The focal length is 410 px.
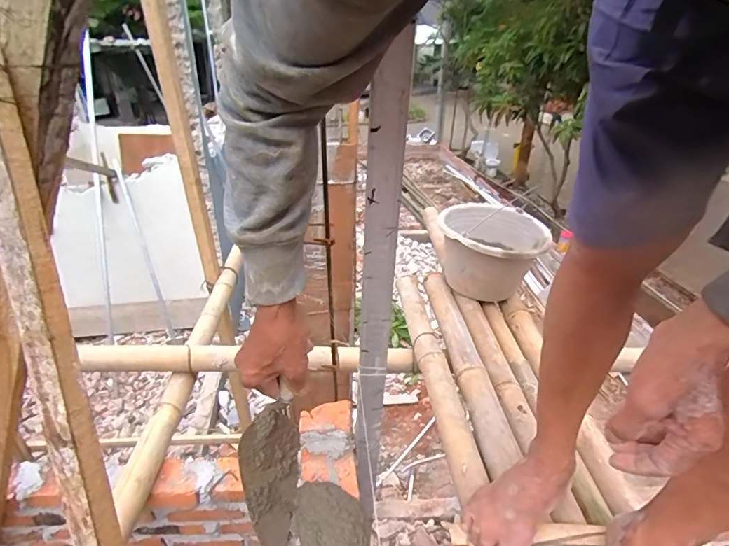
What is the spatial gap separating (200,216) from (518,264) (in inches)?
38.62

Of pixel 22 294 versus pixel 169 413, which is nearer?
pixel 22 294

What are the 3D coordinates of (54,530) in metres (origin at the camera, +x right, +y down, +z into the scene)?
(-0.667, 0.554, 0.854)

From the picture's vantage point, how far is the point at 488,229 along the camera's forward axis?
1252 mm

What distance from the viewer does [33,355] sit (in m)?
0.397

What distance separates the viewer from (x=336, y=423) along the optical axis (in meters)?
0.661

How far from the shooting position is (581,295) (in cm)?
52.5

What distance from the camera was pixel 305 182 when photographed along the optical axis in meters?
0.400

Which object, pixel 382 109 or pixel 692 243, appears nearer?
pixel 382 109

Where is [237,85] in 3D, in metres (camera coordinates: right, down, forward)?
(-0.108, -0.158, 0.342)

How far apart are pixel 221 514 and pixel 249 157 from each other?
0.828 metres

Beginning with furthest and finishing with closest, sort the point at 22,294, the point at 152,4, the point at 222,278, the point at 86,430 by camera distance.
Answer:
the point at 222,278, the point at 152,4, the point at 86,430, the point at 22,294

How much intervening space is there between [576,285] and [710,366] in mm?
196

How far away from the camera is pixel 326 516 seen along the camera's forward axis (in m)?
0.506

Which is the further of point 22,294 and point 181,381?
point 181,381

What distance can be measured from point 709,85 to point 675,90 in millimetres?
31

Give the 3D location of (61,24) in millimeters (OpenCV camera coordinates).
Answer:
(-269, -221, 352)

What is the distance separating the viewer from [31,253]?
14.84 inches

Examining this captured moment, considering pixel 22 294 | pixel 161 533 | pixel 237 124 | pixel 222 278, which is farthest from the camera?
pixel 222 278

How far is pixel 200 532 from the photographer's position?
90.7 cm

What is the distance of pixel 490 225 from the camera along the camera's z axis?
1250mm

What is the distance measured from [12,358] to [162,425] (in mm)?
418

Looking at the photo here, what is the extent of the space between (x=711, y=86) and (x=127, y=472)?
1.046 meters
